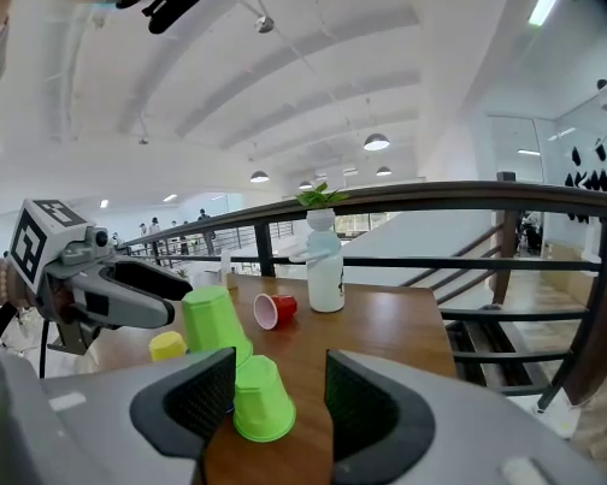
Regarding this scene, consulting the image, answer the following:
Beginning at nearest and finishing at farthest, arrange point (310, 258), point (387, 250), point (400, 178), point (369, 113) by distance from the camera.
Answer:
1. point (310, 258)
2. point (387, 250)
3. point (369, 113)
4. point (400, 178)

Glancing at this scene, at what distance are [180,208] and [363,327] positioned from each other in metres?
5.43

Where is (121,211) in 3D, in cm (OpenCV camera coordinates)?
(-436.0, -88.9, 313.8)

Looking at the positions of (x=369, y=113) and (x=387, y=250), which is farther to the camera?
(x=369, y=113)

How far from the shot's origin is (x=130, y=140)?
9.129 feet

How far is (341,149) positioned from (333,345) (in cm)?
603.0

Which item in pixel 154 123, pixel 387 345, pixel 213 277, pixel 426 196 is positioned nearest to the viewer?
pixel 387 345

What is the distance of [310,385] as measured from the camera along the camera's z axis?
0.20 m

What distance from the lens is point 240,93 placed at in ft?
10.10

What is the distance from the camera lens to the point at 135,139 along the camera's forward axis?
2.88 meters

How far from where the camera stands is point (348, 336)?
1.011ft

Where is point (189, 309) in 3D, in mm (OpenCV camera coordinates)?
(-98, 58, 133)

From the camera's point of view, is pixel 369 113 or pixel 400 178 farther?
pixel 400 178

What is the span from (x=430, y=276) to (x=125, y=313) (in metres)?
2.19

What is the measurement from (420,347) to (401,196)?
1.349 feet

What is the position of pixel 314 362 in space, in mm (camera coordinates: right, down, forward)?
(22, 185, 248)

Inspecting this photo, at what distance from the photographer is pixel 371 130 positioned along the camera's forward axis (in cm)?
454.8

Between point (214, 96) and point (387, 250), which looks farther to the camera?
point (214, 96)

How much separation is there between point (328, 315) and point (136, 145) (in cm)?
521.3

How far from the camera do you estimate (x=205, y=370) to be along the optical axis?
0.06 m

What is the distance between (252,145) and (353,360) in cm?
591.9

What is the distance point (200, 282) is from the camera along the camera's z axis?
0.71 metres

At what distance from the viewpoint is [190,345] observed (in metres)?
0.14
